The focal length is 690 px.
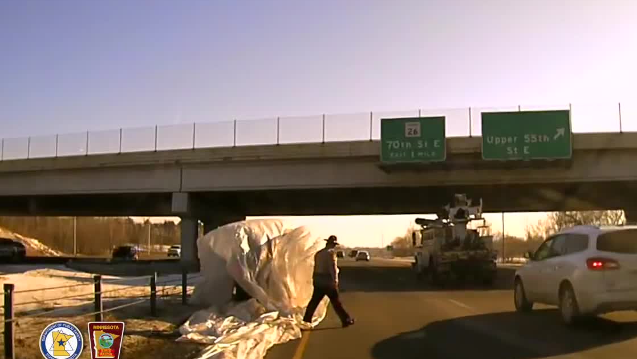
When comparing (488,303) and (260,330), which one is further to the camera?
(488,303)

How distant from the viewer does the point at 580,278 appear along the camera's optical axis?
12858 mm

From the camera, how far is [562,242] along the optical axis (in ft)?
47.4

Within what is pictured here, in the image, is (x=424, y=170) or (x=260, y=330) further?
(x=424, y=170)

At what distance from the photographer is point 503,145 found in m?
35.4

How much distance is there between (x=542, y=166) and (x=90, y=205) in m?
35.1

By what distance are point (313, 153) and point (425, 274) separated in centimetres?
927

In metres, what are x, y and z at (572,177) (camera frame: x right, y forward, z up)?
(13.46, 36.55, 0.12)

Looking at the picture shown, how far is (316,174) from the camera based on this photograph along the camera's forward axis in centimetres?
3916

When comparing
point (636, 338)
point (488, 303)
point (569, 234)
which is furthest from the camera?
point (488, 303)

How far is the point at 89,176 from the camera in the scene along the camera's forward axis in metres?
42.9

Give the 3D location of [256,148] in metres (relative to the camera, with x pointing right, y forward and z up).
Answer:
(-3.58, 39.53, 1.77)

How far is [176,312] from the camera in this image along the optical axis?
666 inches

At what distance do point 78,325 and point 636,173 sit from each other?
30982 millimetres

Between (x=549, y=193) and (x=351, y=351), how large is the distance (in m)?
36.0

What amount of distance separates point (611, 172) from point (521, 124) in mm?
5281

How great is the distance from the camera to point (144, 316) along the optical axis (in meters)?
15.9

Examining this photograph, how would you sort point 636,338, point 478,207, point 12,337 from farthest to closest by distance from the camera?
point 478,207
point 636,338
point 12,337

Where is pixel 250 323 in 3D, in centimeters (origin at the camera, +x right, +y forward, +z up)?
(-133, 1344, -283)

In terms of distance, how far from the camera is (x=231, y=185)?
4047 centimetres

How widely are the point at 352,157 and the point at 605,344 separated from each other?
27.5m

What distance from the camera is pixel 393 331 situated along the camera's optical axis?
1357 cm
